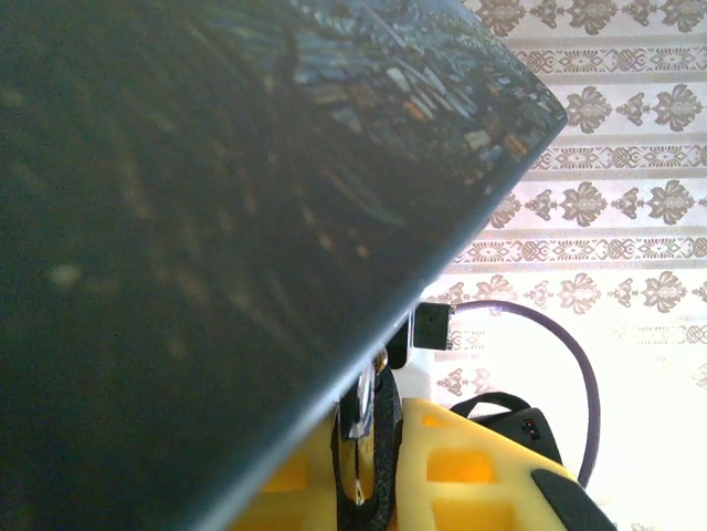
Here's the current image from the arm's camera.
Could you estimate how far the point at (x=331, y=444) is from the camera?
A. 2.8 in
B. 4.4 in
A
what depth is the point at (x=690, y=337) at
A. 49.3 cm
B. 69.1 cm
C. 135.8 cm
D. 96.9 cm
B
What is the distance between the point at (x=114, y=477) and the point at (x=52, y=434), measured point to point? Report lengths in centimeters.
0.7 cm
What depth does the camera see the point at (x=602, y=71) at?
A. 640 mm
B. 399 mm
A
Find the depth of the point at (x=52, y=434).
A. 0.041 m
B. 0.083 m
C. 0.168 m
A
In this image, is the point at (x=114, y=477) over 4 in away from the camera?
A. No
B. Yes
A
